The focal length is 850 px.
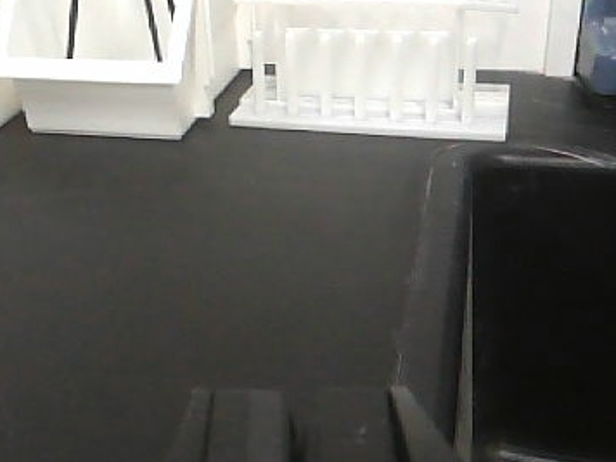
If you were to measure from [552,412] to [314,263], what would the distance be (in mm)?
281

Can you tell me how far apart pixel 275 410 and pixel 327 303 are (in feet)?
1.16

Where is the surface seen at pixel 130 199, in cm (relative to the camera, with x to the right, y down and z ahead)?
(-11.9, -2.1, 57.7)

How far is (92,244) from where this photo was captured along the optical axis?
0.53m

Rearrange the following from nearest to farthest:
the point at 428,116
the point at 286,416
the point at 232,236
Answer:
the point at 286,416, the point at 232,236, the point at 428,116

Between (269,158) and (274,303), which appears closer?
(274,303)

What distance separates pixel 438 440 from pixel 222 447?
0.03m

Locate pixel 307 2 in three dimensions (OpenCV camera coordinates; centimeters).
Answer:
(0.0, -17.8, 66.7)

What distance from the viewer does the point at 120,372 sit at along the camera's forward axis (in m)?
0.41

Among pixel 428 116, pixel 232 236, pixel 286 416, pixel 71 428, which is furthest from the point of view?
pixel 428 116

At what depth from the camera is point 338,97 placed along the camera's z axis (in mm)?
691

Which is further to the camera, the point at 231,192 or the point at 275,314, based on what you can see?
the point at 231,192

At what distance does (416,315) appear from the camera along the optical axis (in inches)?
17.50

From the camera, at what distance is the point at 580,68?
734mm

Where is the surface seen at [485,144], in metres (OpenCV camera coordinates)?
(0.131, -0.064, 0.634)

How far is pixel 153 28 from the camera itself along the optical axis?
27.85 inches

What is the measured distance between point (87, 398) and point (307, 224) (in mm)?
193

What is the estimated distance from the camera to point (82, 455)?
14.36 inches

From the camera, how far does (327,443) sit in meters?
0.10

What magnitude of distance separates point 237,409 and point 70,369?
33.2 centimetres

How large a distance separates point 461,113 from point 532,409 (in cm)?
23.6

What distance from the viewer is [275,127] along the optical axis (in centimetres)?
68.2

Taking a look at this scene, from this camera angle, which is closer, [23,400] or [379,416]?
[379,416]
